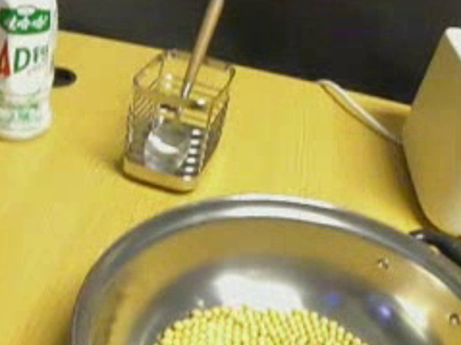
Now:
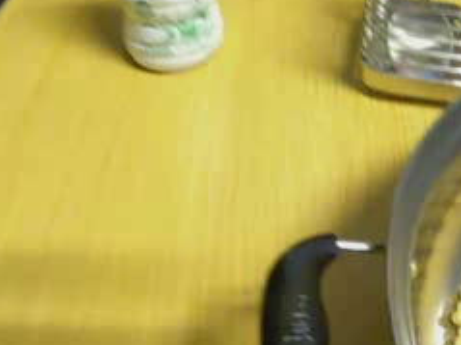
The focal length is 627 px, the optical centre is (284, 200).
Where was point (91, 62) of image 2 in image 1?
out of view
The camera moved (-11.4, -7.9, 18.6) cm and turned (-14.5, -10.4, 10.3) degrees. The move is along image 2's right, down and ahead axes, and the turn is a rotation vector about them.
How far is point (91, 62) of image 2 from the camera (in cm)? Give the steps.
Match in image 1: out of view, so can't triangulate
Depth by eye ≈ 38.6 cm
